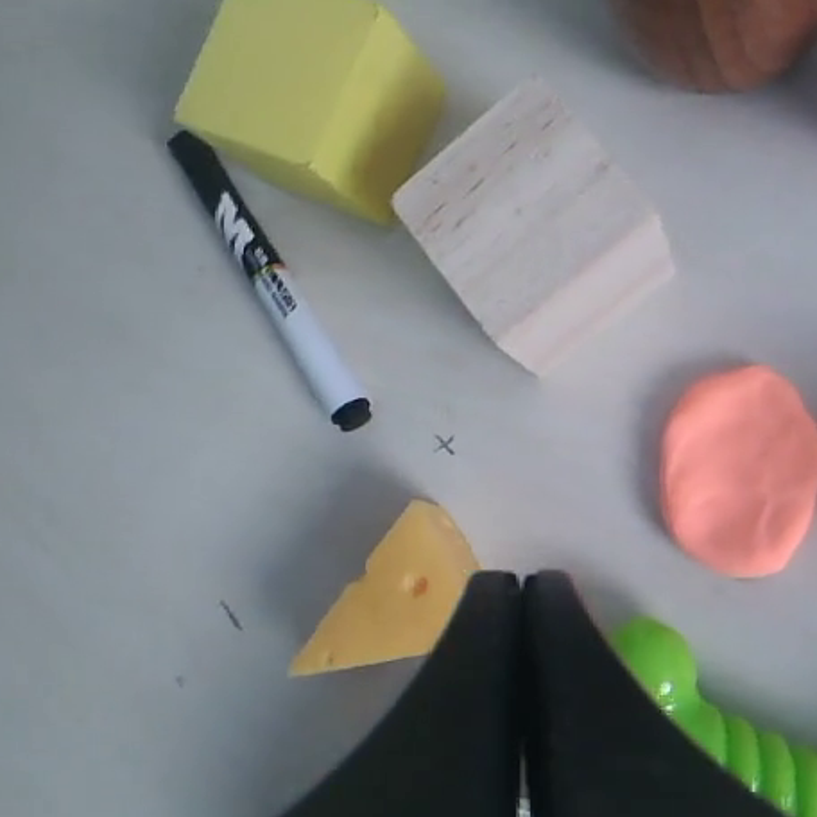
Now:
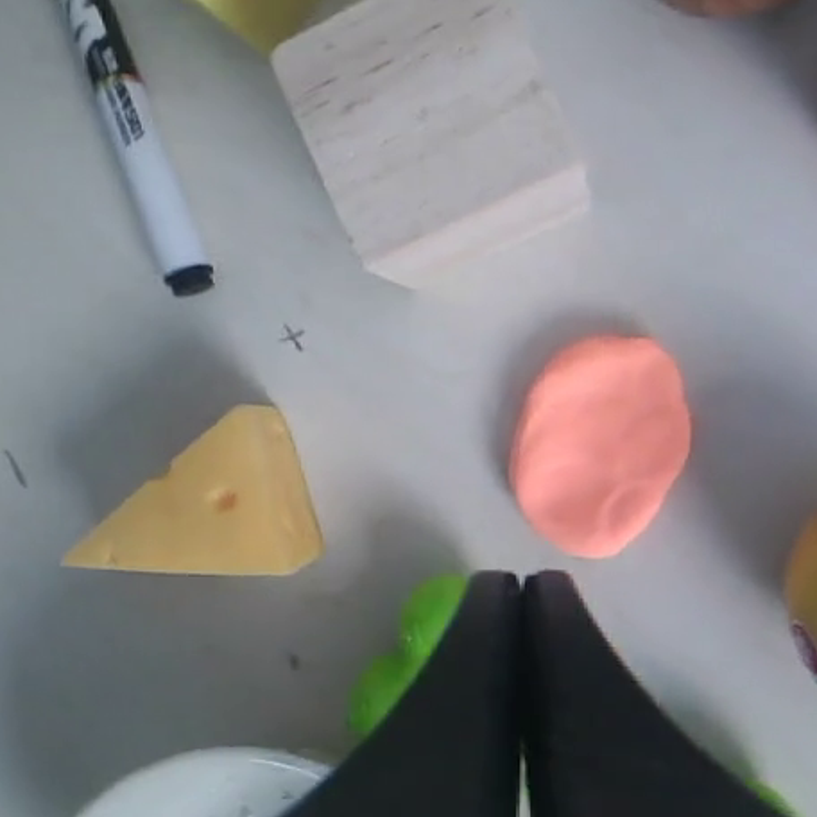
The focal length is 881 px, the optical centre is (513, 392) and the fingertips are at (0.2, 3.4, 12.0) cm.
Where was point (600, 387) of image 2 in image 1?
[726, 416]
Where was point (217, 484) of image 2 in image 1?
[408, 573]
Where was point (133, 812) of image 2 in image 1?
out of view
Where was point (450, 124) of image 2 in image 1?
[541, 213]
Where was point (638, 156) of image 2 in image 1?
[706, 220]
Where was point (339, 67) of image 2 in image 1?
[446, 194]
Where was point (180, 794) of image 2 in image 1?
out of view
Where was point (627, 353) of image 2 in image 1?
[742, 382]
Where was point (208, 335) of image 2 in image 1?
[374, 460]
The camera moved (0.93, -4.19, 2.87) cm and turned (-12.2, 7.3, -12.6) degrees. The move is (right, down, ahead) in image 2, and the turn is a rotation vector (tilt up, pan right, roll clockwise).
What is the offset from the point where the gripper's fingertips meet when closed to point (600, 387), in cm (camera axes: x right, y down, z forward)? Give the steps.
In image 1: (726, 416)
Lens distortion: small
Without the rotation = (726, 416) rotated by (12.2, -7.3, 12.6) degrees = (623, 263)
Parallax in y = 263 - 387 = -124 px
Pixels from centre = 263 - 392 = -129 px
Depth = (focal length * move down - pixels from centre * move ahead) / parallax = (881 * (-4.19) - (-129) * 2.87) / (-124) = (-3691.39 - (-370.23)) / (-124) = -3321.16 / (-124) = 26.8 cm
Right of the camera = (x - centre x) * depth / focal length = (600 - 513) * 26.8 / 881 = 2.6 cm
Down from the camera = (y - centre y) * depth / focal length = (387 - 392) * 26.8 / 881 = -0.2 cm
Offset = (right, down, depth) - fingertips = (2.6, -0.2, 26.8) - (0.2, 3.4, 12.0) = (2.4, -3.6, 14.8) cm
If I closed now, would that point be between the fingertips? no
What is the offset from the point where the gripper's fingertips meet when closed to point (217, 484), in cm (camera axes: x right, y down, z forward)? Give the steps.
In image 1: (408, 573)
Lens distortion: small
Without the rotation = (408, 573) rotated by (12.2, -7.3, 12.6) degrees = (278, 347)
Parallax in y = 347 - 484 = -137 px
Pixels from centre = 347 - 392 = -45 px
Depth = (focal length * move down - pixels from centre * move ahead) / parallax = (881 * (-4.19) - (-45) * 2.87) / (-137) = (-3691.39 - (-129.15)) / (-137) = -3562.24 / (-137) = 26.0 cm
Right of the camera = (x - centre x) * depth / focal length = (217 - 513) * 26.0 / 881 = -8.7 cm
Down from the camera = (y - centre y) * depth / focal length = (484 - 392) * 26.0 / 881 = 2.7 cm
Offset = (right, down, depth) - fingertips = (-8.7, 2.7, 26.0) - (0.2, 3.4, 12.0) = (-8.9, -0.7, 14.0) cm
If I closed now, would that point be between the fingertips? no
